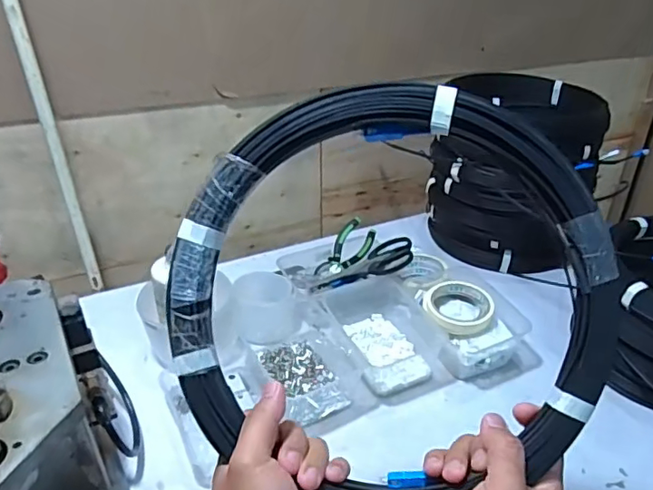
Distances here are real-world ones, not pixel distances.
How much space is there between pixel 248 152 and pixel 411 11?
0.830m

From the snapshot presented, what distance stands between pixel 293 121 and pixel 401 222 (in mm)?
728

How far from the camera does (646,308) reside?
24.89 inches

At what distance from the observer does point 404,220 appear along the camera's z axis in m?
1.089

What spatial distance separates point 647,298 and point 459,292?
0.244 m

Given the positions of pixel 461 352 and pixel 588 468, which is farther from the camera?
pixel 461 352

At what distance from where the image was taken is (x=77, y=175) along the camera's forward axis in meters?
0.909

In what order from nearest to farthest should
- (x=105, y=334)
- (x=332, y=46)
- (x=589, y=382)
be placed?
(x=589, y=382) < (x=105, y=334) < (x=332, y=46)

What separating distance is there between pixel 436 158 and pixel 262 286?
389 millimetres

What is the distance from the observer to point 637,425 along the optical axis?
64.0 centimetres

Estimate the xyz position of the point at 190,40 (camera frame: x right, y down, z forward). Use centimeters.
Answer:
(-21.2, -31.8, 91.7)

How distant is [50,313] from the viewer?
0.499m

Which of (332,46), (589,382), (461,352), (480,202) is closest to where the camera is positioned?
(589,382)

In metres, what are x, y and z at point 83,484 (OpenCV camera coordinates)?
(-0.224, 0.223, 0.507)

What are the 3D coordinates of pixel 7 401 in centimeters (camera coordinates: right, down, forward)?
(-22.3, 11.1, 39.2)

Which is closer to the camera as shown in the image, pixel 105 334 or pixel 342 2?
pixel 105 334

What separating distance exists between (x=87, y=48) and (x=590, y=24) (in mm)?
948

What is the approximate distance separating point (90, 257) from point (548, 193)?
741mm

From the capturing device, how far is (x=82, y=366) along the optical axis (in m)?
0.551

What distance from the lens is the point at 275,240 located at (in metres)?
1.159

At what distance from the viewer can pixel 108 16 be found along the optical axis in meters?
0.850

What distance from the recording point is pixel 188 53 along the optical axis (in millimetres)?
923

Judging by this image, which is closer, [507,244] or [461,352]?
[461,352]
